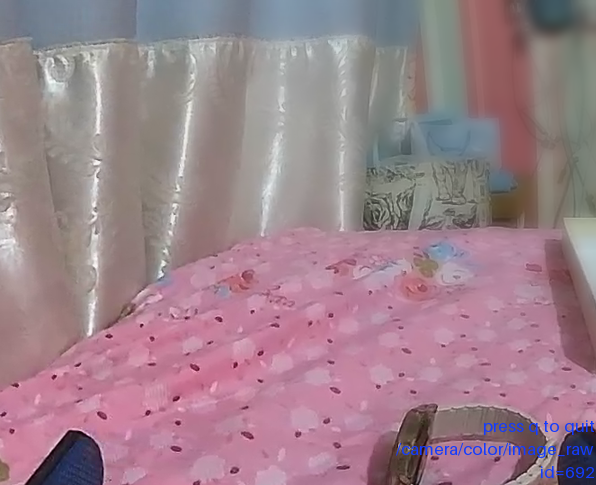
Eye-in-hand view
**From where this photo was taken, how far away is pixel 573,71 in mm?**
1032 millimeters.

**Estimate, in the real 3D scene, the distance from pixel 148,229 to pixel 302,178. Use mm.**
230 millimeters.

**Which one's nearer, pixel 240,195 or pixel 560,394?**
Pixel 560,394.

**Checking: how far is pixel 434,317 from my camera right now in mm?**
388 millimeters.

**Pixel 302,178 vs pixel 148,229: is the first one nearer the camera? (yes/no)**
No.

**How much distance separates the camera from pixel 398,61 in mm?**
1172 millimeters.

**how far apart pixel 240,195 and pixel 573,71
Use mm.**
799 millimeters.

